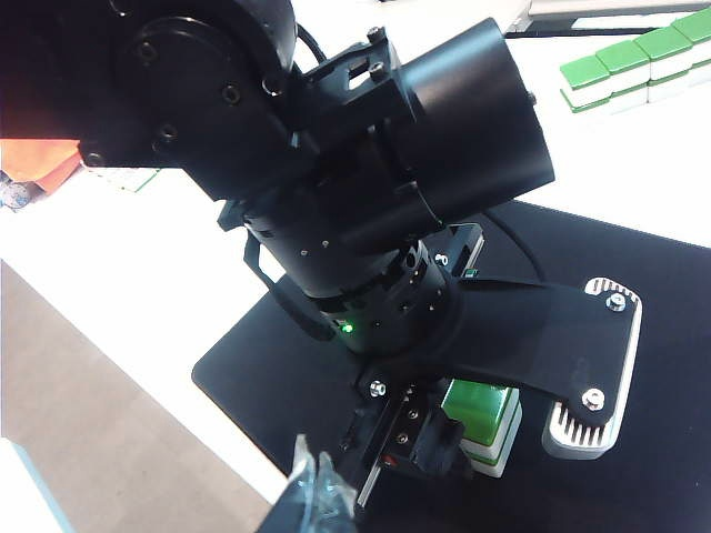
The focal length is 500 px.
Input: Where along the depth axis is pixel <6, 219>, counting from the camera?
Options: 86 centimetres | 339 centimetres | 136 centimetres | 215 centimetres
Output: 86 centimetres
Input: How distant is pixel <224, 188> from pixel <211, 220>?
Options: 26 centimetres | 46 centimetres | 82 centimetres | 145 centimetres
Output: 46 centimetres
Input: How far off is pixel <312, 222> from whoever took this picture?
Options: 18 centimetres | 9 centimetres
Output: 18 centimetres
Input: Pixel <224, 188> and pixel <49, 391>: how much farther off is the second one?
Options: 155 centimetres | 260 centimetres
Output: 155 centimetres
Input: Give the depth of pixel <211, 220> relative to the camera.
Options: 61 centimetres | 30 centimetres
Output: 61 centimetres
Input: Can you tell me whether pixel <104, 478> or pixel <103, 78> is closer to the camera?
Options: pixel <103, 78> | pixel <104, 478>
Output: pixel <103, 78>
